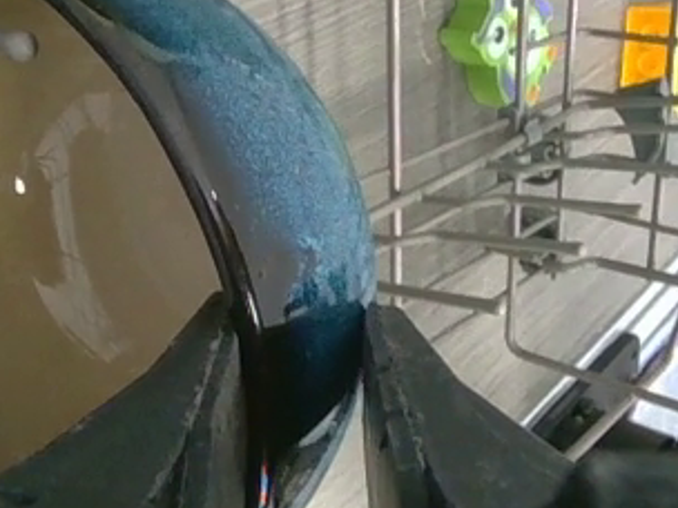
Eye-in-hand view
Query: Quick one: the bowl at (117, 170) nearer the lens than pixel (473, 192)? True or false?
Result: true
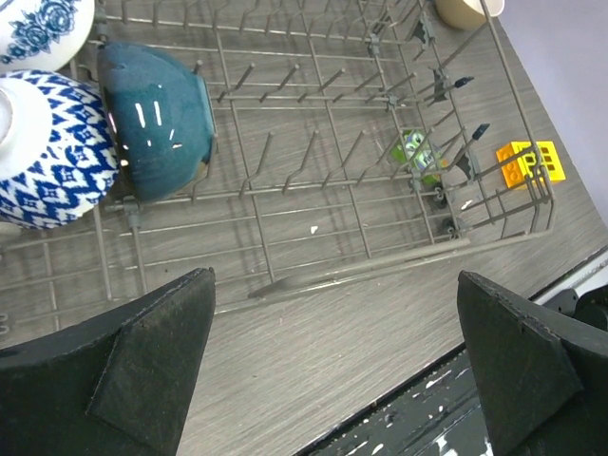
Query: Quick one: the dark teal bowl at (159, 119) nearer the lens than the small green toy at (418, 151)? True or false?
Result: true
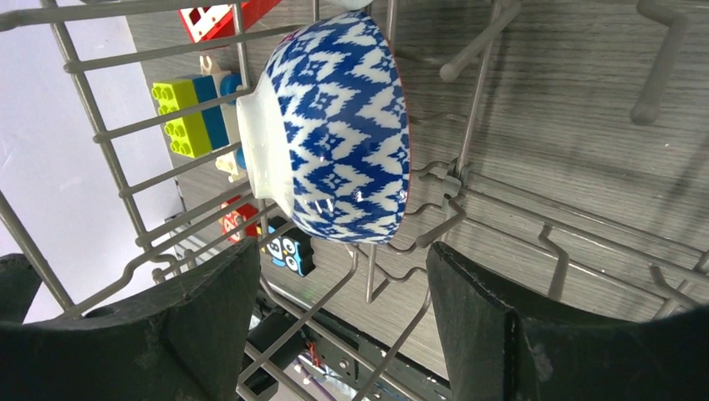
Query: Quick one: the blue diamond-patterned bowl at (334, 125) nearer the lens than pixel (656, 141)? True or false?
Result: true
